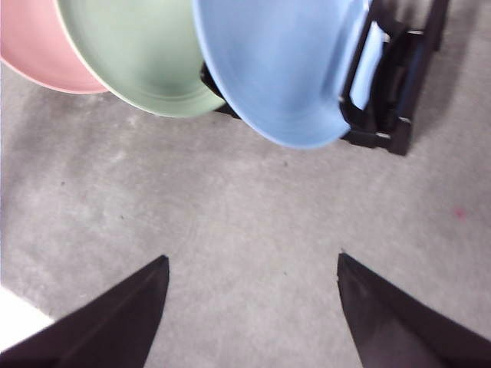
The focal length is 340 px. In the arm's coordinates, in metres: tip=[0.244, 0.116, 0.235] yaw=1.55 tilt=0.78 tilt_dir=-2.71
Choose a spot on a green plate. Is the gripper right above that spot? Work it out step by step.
Green plate: at (136, 45)
Going straight down, the gripper lands at: (346, 285)
Offset right in the picture ≈ -0.163 m
Offset up in the picture ≈ 0.218 m
Picture right, in the arm's axes = (cos(yaw), sin(yaw)) = (cos(1.55), sin(1.55)) = (0.021, 1.000)
Picture up, in the arm's axes = (-sin(yaw), cos(yaw)) = (-1.000, 0.021)
Move = offset right × picture right + offset up × picture up = -0.163 × (0.021, 1.000) + 0.218 × (-1.000, 0.021) = (-0.221, -0.158) m
Goal = tip + move = (0.244, 0.116) + (-0.221, -0.158) = (0.023, -0.042) m
Length of the move = √((-0.221)² + (-0.158)²) = 0.272 m
Lined up (within 0.02 m)? 0.272 ≥ 0.02, so no
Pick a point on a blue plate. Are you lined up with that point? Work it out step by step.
Blue plate: at (278, 55)
Going straight down, the gripper lands at: (346, 285)
Offset right in the picture ≈ -0.027 m
Offset up in the picture ≈ 0.180 m
Picture right, in the arm's axes = (cos(yaw), sin(yaw)) = (cos(1.55), sin(1.55)) = (0.021, 1.000)
Picture up, in the arm's axes = (-sin(yaw), cos(yaw)) = (-1.000, 0.021)
Move = offset right × picture right + offset up × picture up = -0.027 × (0.021, 1.000) + 0.180 × (-1.000, 0.021) = (-0.181, -0.023) m
Goal = tip + move = (0.244, 0.116) + (-0.181, -0.023) = (0.063, 0.093) m
Length of the move = √((-0.181)² + (-0.023)²) = 0.182 m
Lined up (within 0.02 m)? 0.182 ≥ 0.02, so no
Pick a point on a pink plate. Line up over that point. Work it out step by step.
Pink plate: at (36, 50)
Going straight down, the gripper lands at: (346, 285)
Offset right in the picture ≈ -0.303 m
Offset up in the picture ≈ 0.251 m
Picture right, in the arm's axes = (cos(yaw), sin(yaw)) = (cos(1.55), sin(1.55)) = (0.021, 1.000)
Picture up, in the arm's axes = (-sin(yaw), cos(yaw)) = (-1.000, 0.021)
Move = offset right × picture right + offset up × picture up = -0.303 × (0.021, 1.000) + 0.251 × (-1.000, 0.021) = (-0.257, -0.298) m
Goal = tip + move = (0.244, 0.116) + (-0.257, -0.298) = (-0.013, -0.182) m
Length of the move = √((-0.257)² + (-0.298)²) = 0.394 m
Already lined up (within 0.02 m)? 0.394 ≥ 0.02, so no
